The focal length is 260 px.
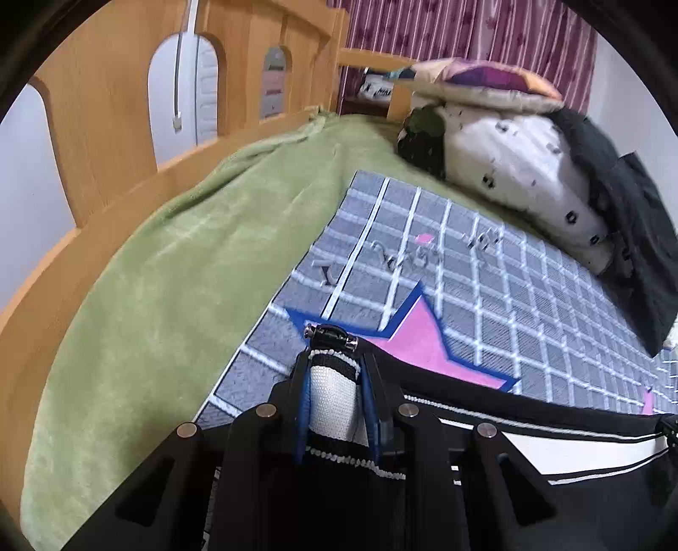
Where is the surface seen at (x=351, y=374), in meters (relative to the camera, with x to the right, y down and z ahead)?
(0.008, 0.036, 0.115)

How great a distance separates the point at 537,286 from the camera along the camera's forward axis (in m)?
0.26

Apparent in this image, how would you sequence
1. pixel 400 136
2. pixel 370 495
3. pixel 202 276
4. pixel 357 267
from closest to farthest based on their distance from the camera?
1. pixel 370 495
2. pixel 202 276
3. pixel 357 267
4. pixel 400 136

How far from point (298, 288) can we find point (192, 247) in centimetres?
11.1

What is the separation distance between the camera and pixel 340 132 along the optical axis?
54.8 cm

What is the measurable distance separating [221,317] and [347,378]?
106 millimetres

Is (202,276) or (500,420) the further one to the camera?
(202,276)

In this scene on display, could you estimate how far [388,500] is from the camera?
0.280 feet

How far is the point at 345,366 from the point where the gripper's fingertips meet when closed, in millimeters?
15

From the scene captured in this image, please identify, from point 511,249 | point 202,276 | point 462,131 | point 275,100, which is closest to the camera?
point 202,276

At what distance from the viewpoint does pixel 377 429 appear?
0.238ft

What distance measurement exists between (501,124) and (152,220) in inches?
21.02

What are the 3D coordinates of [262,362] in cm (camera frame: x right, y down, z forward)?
(-4.5, 4.2, 15.5)

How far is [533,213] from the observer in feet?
1.12

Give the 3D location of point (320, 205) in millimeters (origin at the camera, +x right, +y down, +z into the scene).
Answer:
(-16, -101, 281)

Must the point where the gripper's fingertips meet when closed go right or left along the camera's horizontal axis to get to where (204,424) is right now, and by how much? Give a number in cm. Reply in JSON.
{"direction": "left", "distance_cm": 7.2}

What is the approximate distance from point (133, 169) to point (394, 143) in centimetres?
55.5

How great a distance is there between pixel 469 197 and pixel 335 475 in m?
0.47

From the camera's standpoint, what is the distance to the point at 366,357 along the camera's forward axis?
0.376 feet

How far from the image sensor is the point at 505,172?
322 millimetres

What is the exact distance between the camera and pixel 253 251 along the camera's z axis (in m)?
0.22

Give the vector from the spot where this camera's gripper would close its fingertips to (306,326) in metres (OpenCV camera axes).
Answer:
(-0.019, -0.013, 0.047)

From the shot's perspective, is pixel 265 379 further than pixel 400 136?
No

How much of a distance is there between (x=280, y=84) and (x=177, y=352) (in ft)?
1.71

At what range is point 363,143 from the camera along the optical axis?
516 millimetres

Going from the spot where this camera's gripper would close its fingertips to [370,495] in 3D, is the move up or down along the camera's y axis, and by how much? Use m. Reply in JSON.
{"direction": "down", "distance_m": 0.050}

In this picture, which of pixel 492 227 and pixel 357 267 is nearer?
pixel 357 267
